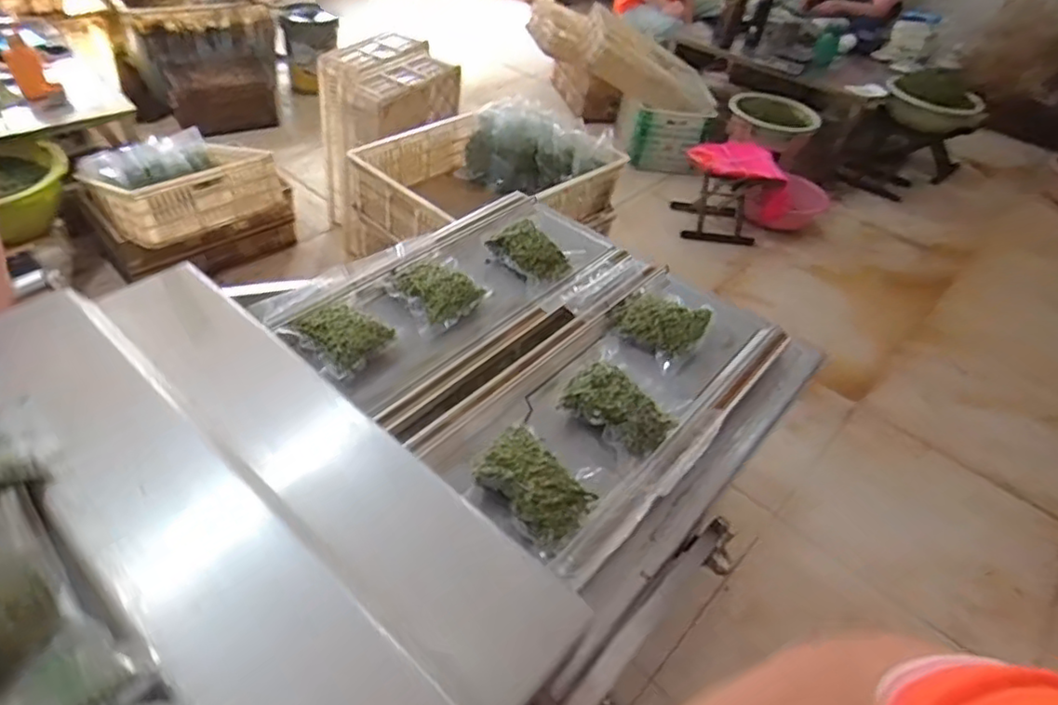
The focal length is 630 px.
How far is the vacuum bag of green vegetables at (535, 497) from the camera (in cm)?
70.7
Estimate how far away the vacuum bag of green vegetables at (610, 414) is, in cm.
79.2
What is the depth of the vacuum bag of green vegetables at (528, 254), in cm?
103.5
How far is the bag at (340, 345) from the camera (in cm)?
86.0
